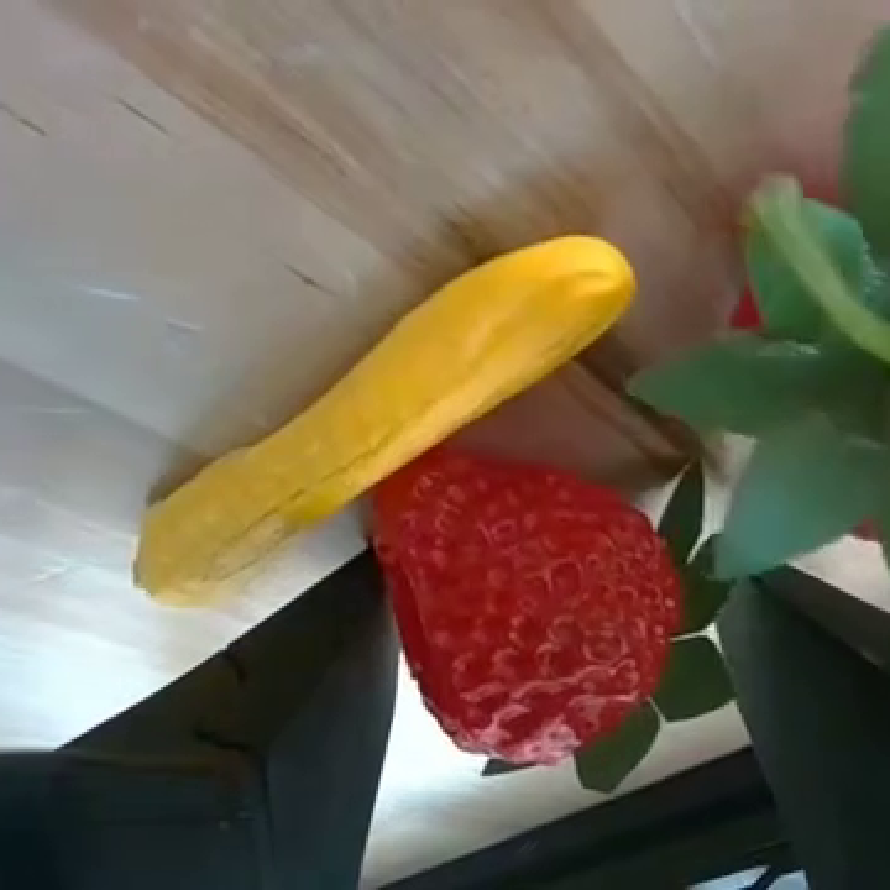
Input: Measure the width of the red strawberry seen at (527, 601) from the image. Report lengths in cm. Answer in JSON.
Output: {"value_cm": 3.1}
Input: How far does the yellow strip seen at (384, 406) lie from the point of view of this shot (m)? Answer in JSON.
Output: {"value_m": 0.078}
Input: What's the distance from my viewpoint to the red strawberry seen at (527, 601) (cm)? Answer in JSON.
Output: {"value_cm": 8.3}
